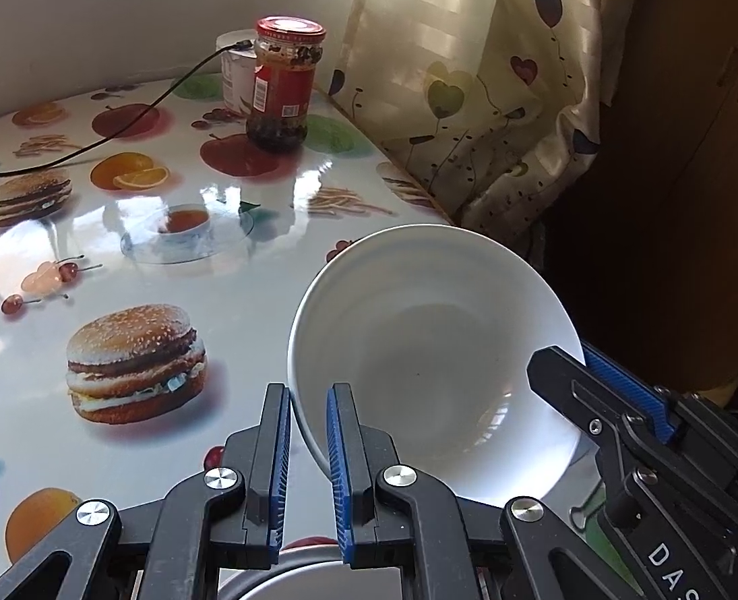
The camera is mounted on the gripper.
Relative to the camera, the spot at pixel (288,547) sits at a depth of 19 centimetres.
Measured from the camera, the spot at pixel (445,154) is 55 centimetres away.
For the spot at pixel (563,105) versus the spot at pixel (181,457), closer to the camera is the spot at pixel (181,457).
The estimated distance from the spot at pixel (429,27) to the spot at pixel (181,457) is 52 centimetres.
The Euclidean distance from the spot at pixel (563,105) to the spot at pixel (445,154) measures 21 centimetres.
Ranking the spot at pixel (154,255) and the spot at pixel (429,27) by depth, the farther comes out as the spot at pixel (429,27).
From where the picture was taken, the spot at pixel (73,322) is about 23 centimetres away.
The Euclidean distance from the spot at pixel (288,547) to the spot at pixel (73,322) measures 20 centimetres.
